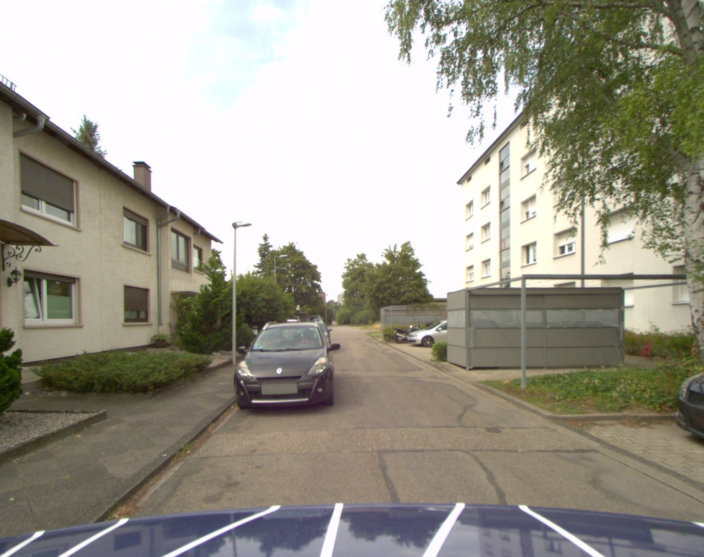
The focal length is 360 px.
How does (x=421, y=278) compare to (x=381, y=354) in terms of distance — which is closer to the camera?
(x=381, y=354)

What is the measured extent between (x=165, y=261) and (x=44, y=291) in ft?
14.9

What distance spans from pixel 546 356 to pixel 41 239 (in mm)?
13646

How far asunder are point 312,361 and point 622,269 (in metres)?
15.2

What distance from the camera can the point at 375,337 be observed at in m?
27.9

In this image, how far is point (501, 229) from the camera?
26.6 m

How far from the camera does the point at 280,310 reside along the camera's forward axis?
26.0 meters

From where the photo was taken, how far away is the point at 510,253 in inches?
1054

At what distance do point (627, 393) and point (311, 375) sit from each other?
17.9ft

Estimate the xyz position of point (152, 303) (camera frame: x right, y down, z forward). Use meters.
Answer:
(-8.07, 1.03, 14.27)

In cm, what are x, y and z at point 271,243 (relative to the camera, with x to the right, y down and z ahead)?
(-1097, -453, 4918)

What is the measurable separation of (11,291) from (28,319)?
194 cm

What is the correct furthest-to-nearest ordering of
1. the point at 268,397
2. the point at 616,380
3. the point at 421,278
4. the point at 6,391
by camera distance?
the point at 421,278, the point at 616,380, the point at 268,397, the point at 6,391

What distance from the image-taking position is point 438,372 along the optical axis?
10601 mm

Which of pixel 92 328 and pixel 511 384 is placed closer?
pixel 511 384

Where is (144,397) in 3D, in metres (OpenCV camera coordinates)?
(-3.69, 2.11, 6.04)

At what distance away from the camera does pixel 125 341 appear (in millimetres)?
12151

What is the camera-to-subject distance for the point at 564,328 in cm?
1007

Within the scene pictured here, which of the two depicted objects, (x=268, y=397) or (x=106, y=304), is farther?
(x=106, y=304)

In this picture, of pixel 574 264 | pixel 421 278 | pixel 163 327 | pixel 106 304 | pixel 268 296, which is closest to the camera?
pixel 106 304

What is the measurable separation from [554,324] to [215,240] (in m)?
17.5

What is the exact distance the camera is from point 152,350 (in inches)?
549

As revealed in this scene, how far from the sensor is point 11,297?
716 cm
